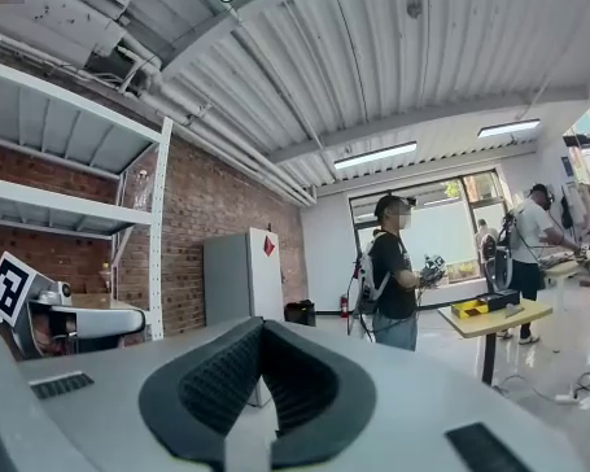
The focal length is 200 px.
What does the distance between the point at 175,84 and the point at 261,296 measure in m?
1.982

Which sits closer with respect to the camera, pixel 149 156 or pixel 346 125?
pixel 149 156

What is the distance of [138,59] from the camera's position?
27.41 inches

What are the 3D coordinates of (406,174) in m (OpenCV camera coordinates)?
(2.274, -1.200, 3.620)

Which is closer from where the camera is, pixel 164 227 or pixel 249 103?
pixel 164 227

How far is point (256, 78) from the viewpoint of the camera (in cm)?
143.8

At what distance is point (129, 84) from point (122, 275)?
4.530 ft

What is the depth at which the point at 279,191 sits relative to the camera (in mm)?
3240

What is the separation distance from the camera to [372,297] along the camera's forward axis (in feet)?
3.723

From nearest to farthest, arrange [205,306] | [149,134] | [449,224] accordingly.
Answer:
[149,134], [205,306], [449,224]

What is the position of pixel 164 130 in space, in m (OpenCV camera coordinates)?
(-0.633, -0.519, 0.746)

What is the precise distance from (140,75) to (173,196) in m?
1.018

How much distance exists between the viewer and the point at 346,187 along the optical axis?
13.305 feet

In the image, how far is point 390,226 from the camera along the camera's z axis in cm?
120.0

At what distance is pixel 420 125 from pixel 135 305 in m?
3.379

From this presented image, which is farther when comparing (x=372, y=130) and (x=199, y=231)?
(x=372, y=130)

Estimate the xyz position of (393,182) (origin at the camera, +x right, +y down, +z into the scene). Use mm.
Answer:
(2107, -1106, 3887)

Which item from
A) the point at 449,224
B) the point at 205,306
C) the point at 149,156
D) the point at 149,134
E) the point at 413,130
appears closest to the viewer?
the point at 149,134

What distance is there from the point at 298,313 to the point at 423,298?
245.0 cm

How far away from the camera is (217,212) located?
76.56 inches

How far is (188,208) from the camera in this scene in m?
1.598

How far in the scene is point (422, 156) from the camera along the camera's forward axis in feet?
10.760

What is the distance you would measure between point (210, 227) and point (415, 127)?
2.690 meters
